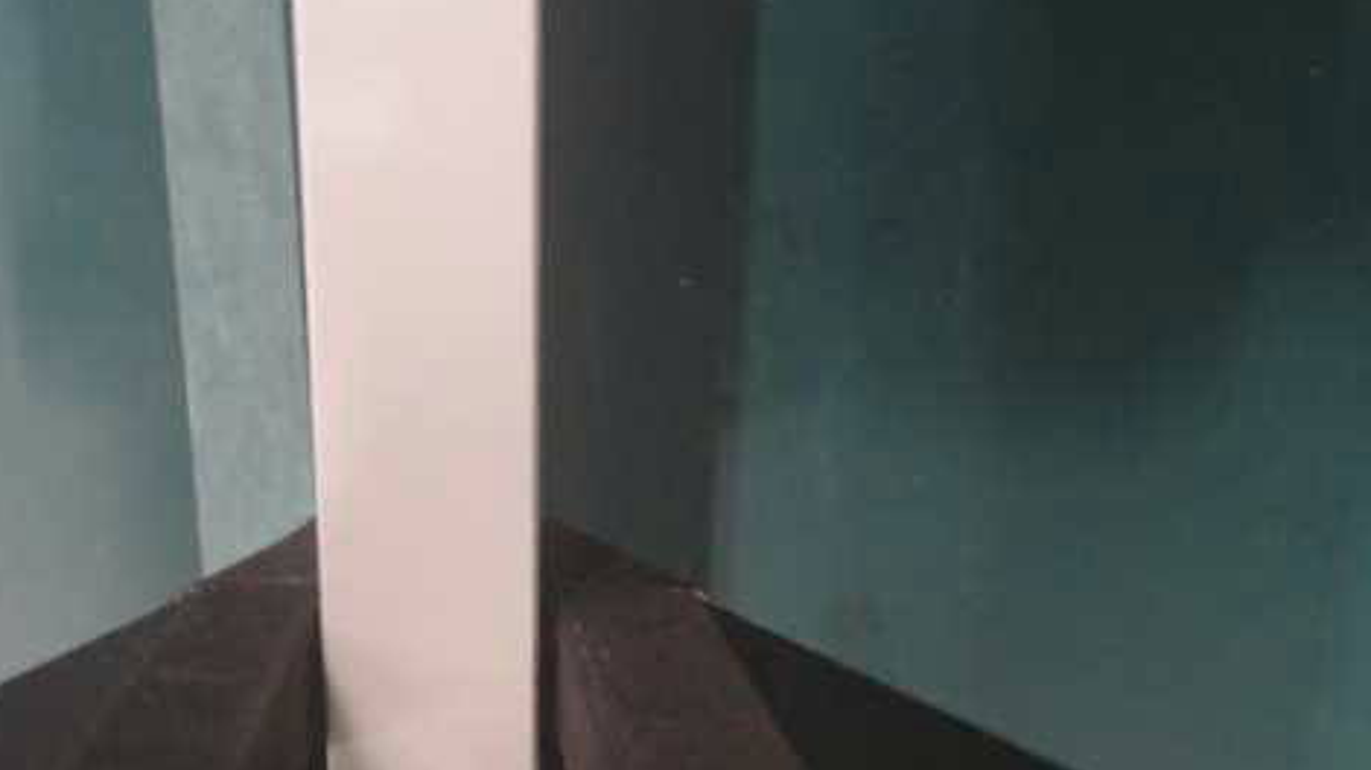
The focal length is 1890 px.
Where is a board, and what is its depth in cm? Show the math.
Pixel: (409, 188)
Opposite edges: (313, 434), (538, 434)
Span in pixels = 538 - 313 = 225 px
Actual span ≈ 1.4 cm
Distance from the camera = focal length * actual span / span in pixels = 1890 * 1.4 / 225 = 11.8 cm
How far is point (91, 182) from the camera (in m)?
0.167
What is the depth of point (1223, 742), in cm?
18.3
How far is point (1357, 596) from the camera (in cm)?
17.6
